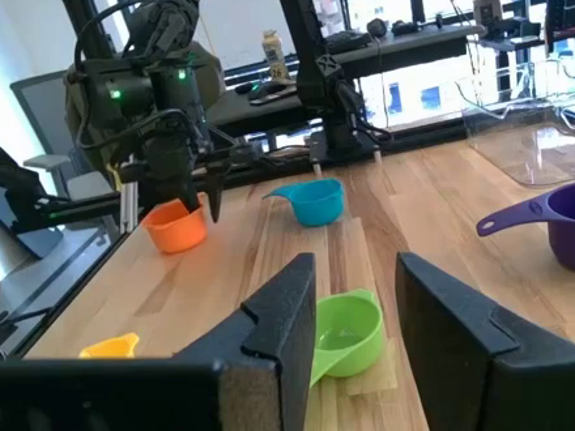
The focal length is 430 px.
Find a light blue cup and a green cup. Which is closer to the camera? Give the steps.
Light blue cup: pixel (316, 196), depth ≈ 59.1 cm
Green cup: pixel (348, 314), depth ≈ 34.7 cm
Compare the depths: 34.7 < 59.1
Closer: green cup
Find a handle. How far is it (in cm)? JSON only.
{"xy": [531, 210], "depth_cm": 36.9}
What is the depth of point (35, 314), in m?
0.500
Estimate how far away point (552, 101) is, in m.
0.501
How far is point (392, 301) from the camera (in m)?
0.385
